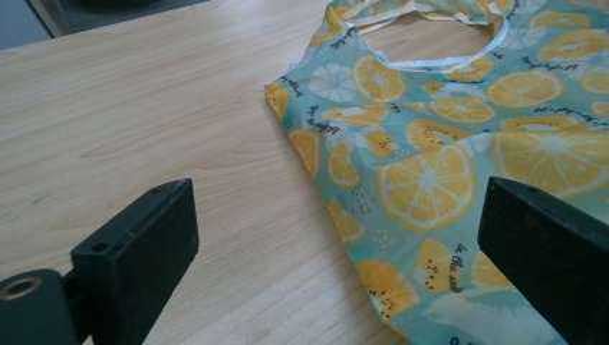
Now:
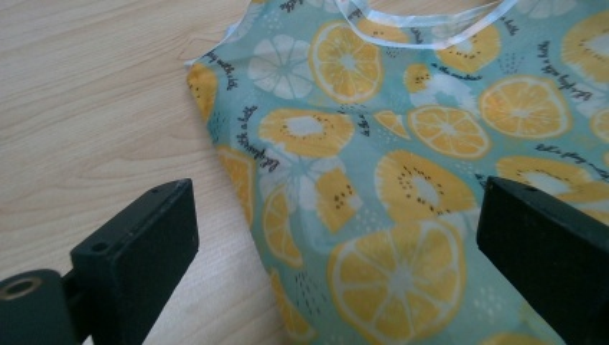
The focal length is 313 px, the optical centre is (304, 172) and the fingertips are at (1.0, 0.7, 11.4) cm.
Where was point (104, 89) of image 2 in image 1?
[183, 124]
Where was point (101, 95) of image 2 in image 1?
[181, 127]
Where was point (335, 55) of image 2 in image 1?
[369, 75]
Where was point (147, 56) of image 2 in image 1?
[213, 102]
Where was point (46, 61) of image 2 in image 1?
[142, 108]
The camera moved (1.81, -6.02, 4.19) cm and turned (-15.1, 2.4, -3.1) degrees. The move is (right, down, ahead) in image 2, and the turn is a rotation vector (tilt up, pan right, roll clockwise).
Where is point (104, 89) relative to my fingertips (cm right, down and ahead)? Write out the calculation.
Match in image 1: (183, 124)
Lens distortion: small
Without the rotation = (183, 124) rotated by (15.1, -2.4, 3.1) degrees = (162, 24)
Shift in y = 24 - 89 = -65 px
Pixels from centre = 24 - 172 = -148 px
Depth = (focal length * move down - pixels from centre * move ahead) / shift = (313 * (-6.02) - (-148) * 4.19) / (-65) = (-1884.26 - (-620.12)) / (-65) = -1264.14 / (-65) = 19.4 cm
Right of the camera ≈ -12.6 cm
Down from the camera ≈ -5.2 cm
Offset = (right, down, depth) - fingertips = (-12.6, -5.2, 19.4) - (1.0, 0.7, 11.4) = (-13.6, -5.9, 8.0) cm
Would closing now pinch that exact spot? no
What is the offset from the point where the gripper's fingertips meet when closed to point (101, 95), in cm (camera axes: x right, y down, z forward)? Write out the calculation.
Match in image 1: (181, 127)
Lens distortion: small
Without the rotation = (181, 127) rotated by (15.1, -2.4, 3.1) degrees = (160, 28)
Shift in y = 28 - 95 = -67 px
Pixels from centre = 28 - 172 = -144 px
Depth = (focal length * move down - pixels from centre * move ahead) / shift = (313 * (-6.02) - (-144) * 4.19) / (-67) = (-1884.26 - (-603.36)) / (-67) = -1280.9 / (-67) = 19.1 cm
Right of the camera ≈ -12.6 cm
Down from the camera ≈ -4.8 cm
Offset = (right, down, depth) - fingertips = (-12.6, -4.8, 19.1) - (1.0, 0.7, 11.4) = (-13.6, -5.5, 7.7) cm
Would closing now pinch that exact spot? no
